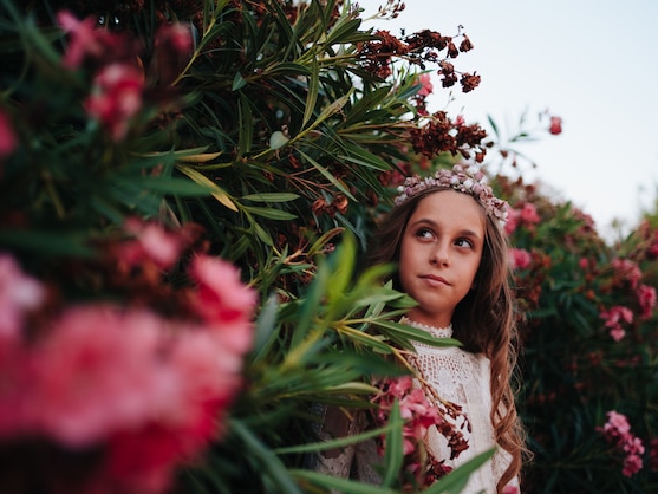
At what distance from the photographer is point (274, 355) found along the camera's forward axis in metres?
1.02

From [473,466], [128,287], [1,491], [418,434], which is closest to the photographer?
[1,491]

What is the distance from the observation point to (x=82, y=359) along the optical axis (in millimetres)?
356

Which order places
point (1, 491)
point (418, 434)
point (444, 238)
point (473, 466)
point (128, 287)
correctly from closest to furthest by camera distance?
point (1, 491) < point (128, 287) < point (473, 466) < point (418, 434) < point (444, 238)

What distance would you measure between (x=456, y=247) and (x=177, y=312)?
1.41 m

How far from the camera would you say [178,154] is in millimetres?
971

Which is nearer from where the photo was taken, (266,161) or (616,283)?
(266,161)

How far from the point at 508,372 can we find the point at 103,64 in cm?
181

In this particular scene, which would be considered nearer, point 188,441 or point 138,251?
point 188,441

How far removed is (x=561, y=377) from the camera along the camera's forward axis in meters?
2.50

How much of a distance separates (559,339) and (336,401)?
1.89m

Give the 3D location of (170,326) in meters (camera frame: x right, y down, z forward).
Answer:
(-0.13, 0.07, 0.46)

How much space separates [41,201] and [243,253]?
61 cm

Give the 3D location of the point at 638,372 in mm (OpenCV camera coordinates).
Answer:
(1453, 591, 2529)

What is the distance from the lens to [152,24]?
1252 millimetres

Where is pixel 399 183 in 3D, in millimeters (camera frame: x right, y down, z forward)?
(327, -292, 2485)

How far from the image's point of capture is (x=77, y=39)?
0.57m

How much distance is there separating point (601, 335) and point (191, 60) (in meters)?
2.21

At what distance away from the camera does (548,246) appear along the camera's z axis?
279 centimetres

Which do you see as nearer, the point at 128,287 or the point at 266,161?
the point at 128,287

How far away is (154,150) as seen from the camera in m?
1.11

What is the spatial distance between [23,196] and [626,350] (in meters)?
2.76

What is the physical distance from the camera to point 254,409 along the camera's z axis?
85cm
